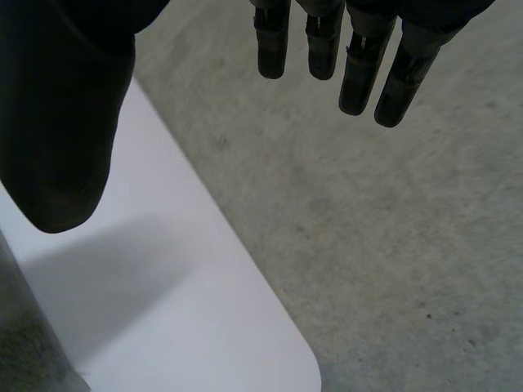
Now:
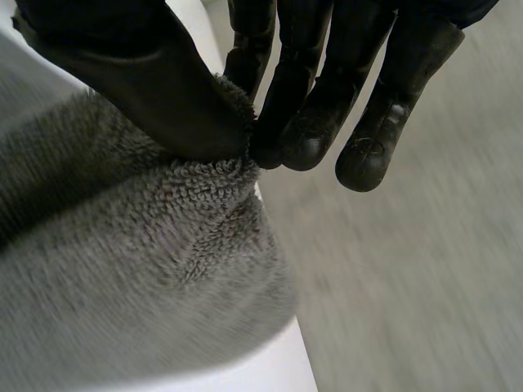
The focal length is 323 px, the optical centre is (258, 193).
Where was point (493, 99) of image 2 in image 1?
out of view
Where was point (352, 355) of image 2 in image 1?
[269, 204]
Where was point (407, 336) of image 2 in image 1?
[315, 166]
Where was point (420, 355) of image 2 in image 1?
[331, 180]
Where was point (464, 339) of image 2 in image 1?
[368, 147]
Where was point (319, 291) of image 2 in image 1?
[219, 152]
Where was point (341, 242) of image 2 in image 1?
[227, 91]
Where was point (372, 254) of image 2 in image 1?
[260, 92]
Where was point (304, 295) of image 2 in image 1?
[206, 162]
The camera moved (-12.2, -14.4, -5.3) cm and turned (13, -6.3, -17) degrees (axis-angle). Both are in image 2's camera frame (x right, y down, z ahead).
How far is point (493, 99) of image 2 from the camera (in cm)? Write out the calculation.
Same point in image 1: out of view, so can't triangulate
Depth by eye ≈ 57.4 cm
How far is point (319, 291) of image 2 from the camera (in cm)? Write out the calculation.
Same point in image 1: (219, 152)
Lens distortion: small
Corrected for the turn = (219, 152) rotated by (-13, 6.3, 17) degrees = (257, 220)
Disparity in y = 220 − 291 = -71 px
Pixels from centre = 220 − 193 = 27 px
Depth = (focal length × move down − pixels from centre × move ahead) / disparity = (323 × (-14.4) − 27 × (-5.3)) / (-71) = (-4651.2 − (-143.1)) / (-71) = -4508.1 / (-71) = 63.5 cm
